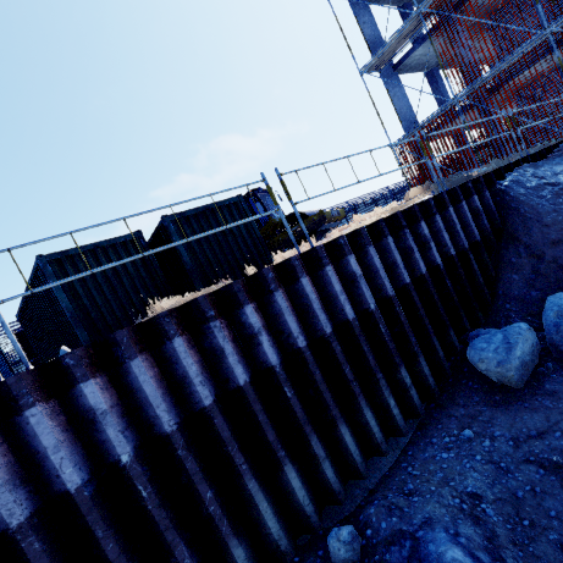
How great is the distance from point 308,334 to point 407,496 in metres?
2.56

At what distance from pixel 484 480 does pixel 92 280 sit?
9227mm

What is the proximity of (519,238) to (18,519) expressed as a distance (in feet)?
30.0

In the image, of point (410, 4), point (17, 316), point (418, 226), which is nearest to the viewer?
point (418, 226)

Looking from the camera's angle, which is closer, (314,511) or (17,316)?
(314,511)

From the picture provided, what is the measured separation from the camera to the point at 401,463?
5.44 m

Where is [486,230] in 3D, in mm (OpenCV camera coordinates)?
(4512, -1099, 8246)

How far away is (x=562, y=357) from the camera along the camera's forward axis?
5688mm

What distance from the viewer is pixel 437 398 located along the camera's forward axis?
6.38 metres

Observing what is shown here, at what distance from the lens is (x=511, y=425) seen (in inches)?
202

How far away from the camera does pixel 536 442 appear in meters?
4.70

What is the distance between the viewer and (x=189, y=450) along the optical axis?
4471mm

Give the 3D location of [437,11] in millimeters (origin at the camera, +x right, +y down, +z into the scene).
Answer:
(6571, -11105, 16590)

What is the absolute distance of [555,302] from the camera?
5.98 m

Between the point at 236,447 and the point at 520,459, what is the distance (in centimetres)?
365

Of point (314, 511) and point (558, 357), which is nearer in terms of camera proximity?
point (314, 511)

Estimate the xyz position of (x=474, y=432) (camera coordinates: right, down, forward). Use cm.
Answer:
(284, 224, 532)

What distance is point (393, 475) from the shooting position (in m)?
5.27

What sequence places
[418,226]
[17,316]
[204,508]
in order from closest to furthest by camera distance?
[204,508] < [418,226] < [17,316]

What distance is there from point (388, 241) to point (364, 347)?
198 cm

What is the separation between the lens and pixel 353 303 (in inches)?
245

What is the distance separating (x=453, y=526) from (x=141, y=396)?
3.82m
